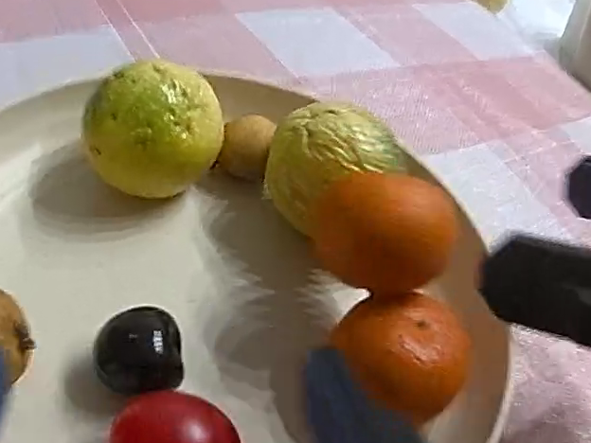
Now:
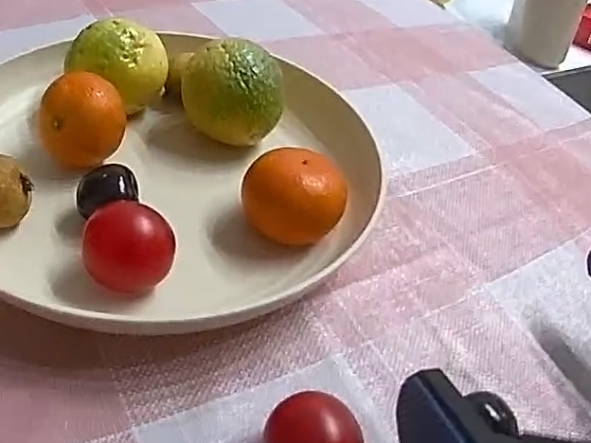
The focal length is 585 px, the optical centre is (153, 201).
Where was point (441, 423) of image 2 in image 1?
on the gripper
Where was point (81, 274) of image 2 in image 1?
out of view
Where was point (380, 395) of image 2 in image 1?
out of view
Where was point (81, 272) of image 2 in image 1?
out of view
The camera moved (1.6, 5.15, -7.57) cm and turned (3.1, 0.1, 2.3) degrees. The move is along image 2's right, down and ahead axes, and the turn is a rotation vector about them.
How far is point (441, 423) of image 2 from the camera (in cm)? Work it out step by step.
Match in image 1: it moves with the camera, so can't triangulate
Depth by eye: about 9.0 cm
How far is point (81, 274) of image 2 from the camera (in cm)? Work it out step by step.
Match in image 1: out of view, so can't triangulate
Depth by eye: about 21.2 cm
